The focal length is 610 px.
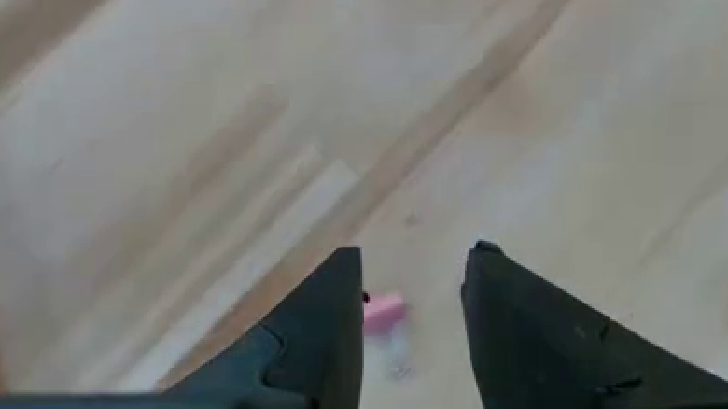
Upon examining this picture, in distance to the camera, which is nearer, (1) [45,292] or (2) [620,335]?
(2) [620,335]

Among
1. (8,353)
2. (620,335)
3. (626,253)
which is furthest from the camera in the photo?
(626,253)

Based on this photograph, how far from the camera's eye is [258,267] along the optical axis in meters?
0.175

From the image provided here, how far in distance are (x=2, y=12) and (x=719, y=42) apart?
0.219 metres

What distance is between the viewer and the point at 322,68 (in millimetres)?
174

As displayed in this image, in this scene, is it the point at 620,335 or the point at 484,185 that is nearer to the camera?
the point at 620,335

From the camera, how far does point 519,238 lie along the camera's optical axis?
0.189 meters

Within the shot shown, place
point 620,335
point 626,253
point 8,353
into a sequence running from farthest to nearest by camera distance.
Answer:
point 626,253, point 8,353, point 620,335

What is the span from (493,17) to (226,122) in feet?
0.284

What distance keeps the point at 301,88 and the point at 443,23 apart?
0.156ft

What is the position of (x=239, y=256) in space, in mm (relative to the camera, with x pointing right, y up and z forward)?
(-35, -15, 174)

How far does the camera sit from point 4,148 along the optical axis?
161 millimetres

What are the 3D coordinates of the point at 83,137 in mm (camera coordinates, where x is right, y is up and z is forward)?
(-76, 18, 164)

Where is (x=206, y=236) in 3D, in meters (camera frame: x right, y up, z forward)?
(-0.045, -0.009, 0.172)

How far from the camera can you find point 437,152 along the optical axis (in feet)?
0.598

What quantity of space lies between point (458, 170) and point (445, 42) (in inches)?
1.54

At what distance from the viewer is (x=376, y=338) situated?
0.183m

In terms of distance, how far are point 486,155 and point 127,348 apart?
0.118 meters

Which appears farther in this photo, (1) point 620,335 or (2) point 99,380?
(2) point 99,380

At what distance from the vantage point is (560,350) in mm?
69

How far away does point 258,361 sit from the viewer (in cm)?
6.6

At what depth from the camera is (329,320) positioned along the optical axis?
0.250 ft

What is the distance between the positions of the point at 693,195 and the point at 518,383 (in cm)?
15.0
